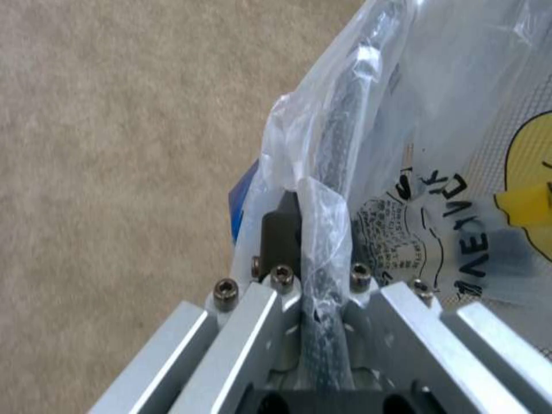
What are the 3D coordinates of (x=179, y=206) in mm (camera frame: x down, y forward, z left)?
(-2, 455, 157)

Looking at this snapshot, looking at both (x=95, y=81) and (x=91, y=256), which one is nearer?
(x=91, y=256)

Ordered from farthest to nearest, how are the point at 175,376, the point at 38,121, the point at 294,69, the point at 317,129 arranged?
the point at 294,69, the point at 38,121, the point at 317,129, the point at 175,376

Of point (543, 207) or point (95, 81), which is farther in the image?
point (95, 81)

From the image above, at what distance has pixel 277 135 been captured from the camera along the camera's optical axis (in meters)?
0.147

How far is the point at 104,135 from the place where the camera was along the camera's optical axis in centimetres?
45.6

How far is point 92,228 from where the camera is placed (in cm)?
40.6

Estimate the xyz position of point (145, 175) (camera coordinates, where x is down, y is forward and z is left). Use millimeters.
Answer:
(-41, 454, 213)

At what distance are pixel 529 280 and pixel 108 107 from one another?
0.571 m

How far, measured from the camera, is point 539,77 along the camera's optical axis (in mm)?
168

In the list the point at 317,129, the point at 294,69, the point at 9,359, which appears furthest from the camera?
the point at 294,69

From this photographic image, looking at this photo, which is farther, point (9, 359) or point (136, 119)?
point (136, 119)

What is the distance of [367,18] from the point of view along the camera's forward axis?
0.397 feet

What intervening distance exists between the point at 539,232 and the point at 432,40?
130 mm

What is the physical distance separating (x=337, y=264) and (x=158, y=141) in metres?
0.454

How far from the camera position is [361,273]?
0.340 feet

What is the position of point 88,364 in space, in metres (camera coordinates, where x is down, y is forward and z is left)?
(0.152, 0.357, 0.243)

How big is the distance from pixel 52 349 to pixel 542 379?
46.3cm

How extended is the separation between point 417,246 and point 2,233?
51.2cm

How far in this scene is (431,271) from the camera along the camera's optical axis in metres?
0.245

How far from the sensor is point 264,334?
8.0cm

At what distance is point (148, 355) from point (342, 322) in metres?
0.063

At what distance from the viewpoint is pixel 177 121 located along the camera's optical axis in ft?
1.652
